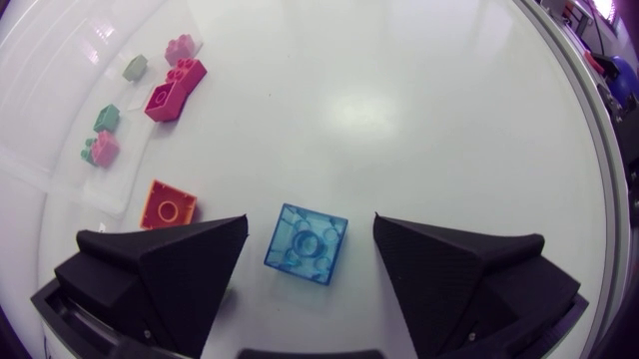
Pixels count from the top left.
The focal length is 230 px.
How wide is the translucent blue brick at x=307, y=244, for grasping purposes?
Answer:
It's about 1.2 inches across.
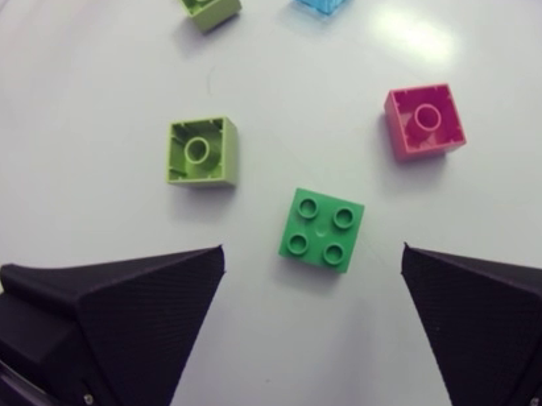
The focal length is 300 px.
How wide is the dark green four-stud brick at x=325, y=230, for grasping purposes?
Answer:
It's about 1.2 inches across.
